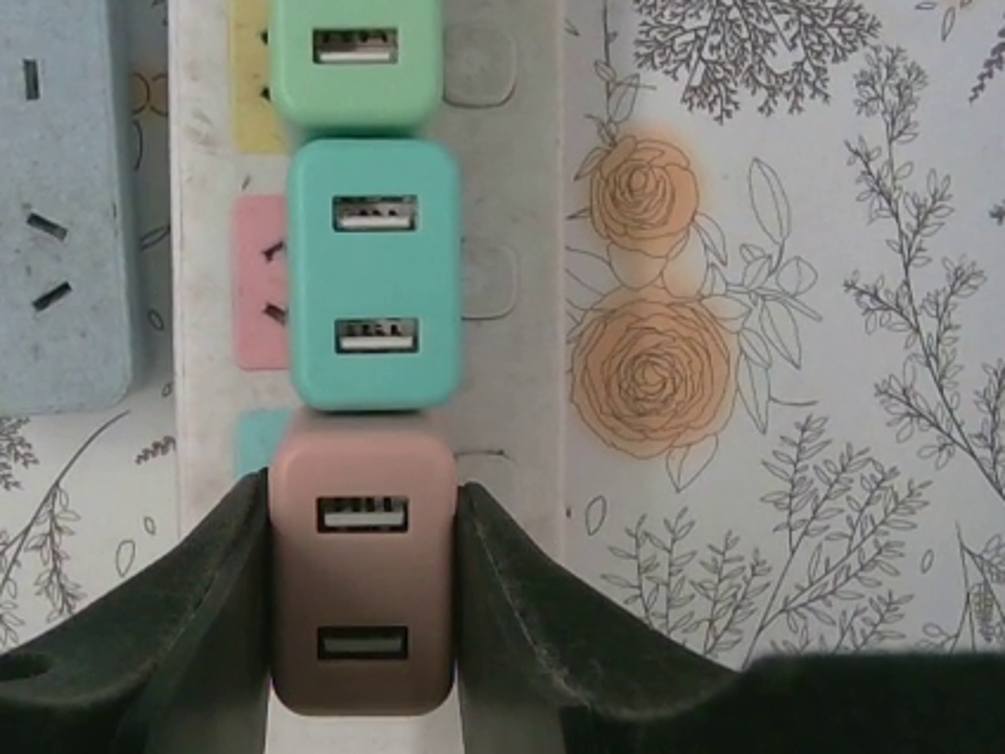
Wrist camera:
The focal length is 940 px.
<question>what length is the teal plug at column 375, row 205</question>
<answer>about 0.04 meters</answer>
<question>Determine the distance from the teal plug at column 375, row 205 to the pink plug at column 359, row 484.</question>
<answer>about 0.04 meters</answer>
